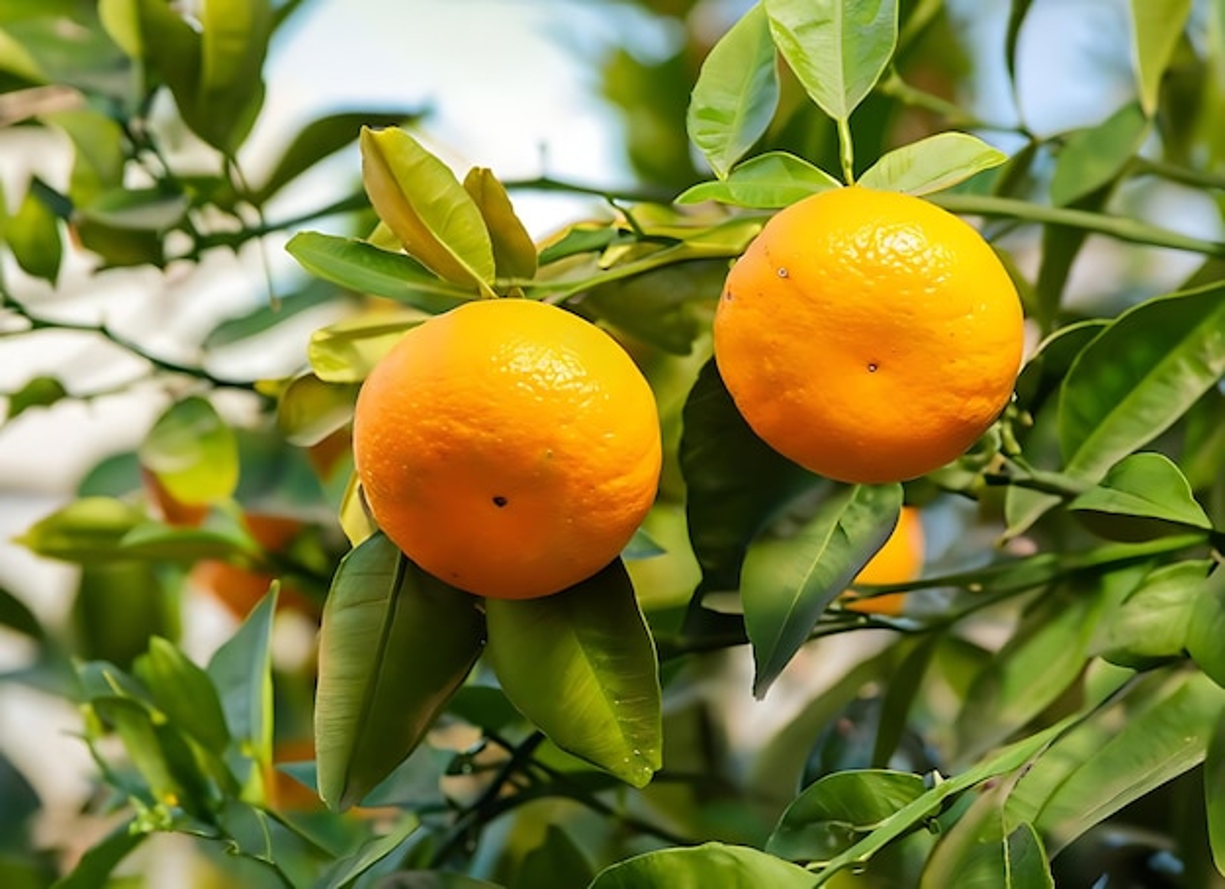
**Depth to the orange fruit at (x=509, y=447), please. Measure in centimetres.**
Somewhere near 43.0 centimetres.

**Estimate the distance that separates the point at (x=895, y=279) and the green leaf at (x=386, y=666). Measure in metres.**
Roughly 0.139 metres in a straight line.

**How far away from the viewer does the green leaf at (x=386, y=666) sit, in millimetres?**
Close to 465 millimetres.

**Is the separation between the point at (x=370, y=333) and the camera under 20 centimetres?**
No

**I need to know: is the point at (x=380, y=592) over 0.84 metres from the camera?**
No

